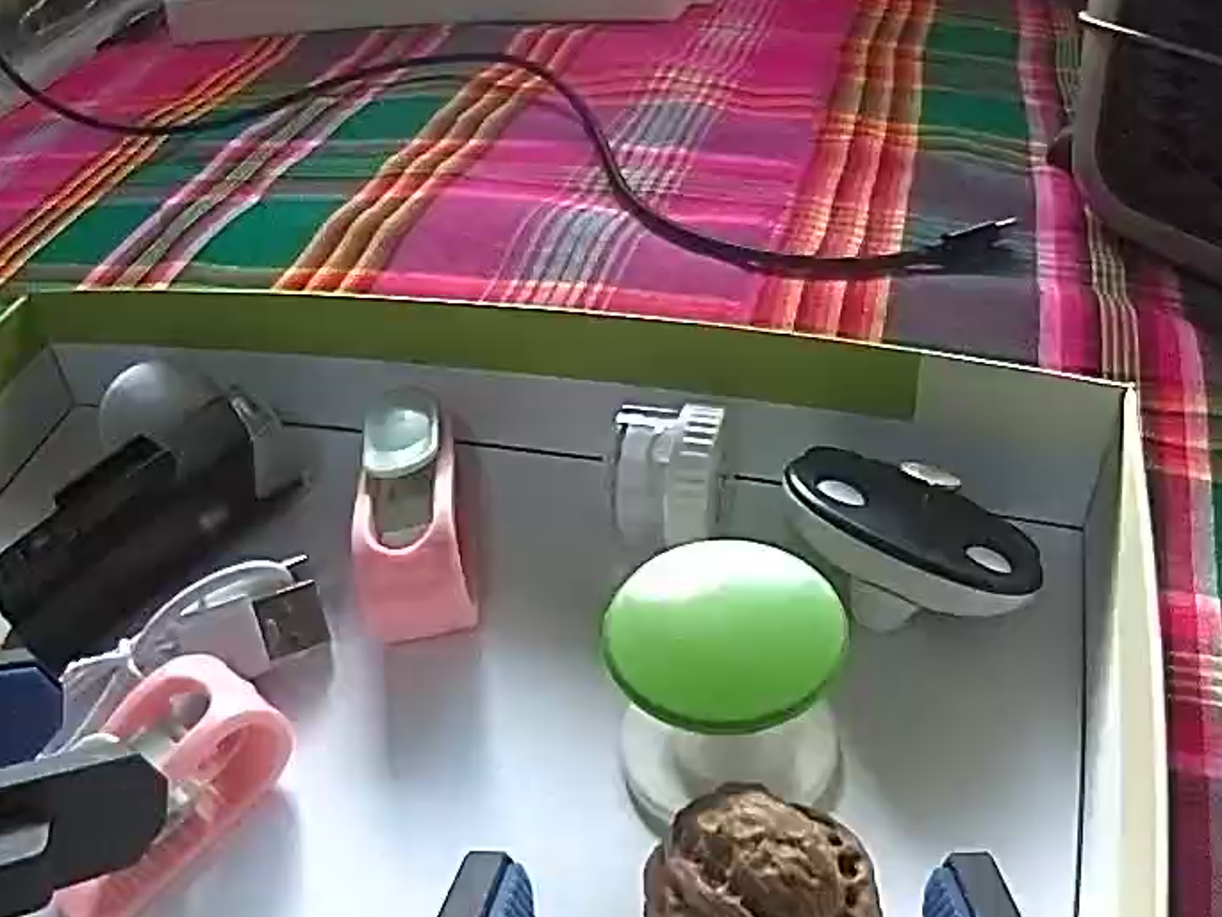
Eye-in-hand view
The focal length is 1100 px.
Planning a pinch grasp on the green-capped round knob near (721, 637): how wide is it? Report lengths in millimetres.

33 millimetres or so.

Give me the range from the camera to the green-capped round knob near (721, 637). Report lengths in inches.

Somewhere near 5.7 inches.

